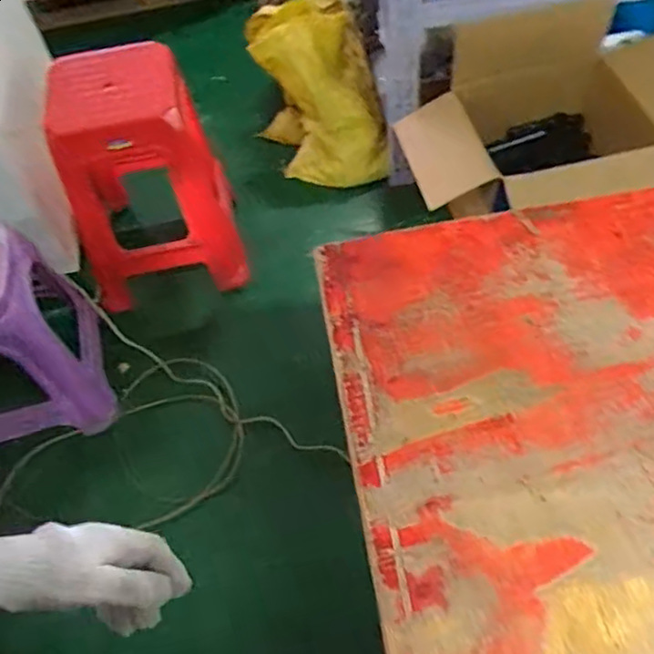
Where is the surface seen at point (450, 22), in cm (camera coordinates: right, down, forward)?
(29.2, -72.1, 152.9)

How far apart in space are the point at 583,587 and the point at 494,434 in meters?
0.17

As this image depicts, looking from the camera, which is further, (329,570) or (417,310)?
(329,570)

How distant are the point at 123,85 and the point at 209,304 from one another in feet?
1.90

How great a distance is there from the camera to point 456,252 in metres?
0.83

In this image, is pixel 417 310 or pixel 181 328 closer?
pixel 417 310

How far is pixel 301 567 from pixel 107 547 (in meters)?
1.06

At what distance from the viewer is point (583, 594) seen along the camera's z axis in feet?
1.97

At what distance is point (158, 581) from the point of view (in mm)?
519

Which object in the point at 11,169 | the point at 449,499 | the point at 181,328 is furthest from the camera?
the point at 181,328

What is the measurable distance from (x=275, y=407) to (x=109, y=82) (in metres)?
0.87

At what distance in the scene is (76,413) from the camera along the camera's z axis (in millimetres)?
1430

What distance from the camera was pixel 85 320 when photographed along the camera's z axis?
63.65 inches

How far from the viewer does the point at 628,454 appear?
67.2cm

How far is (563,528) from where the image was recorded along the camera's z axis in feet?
2.09

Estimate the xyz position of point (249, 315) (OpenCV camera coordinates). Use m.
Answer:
(-0.205, -0.030, 1.702)

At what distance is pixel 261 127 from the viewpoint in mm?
1965

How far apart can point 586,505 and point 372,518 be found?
21.4 cm

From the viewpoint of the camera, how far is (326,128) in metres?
1.83

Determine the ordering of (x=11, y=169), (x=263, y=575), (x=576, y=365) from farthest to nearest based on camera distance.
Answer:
1. (x=263, y=575)
2. (x=11, y=169)
3. (x=576, y=365)

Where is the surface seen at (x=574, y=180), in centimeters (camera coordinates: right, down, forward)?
(56.1, -33.2, 146.7)

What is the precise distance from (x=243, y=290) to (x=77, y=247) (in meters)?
0.42

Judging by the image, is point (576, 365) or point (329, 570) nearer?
point (576, 365)
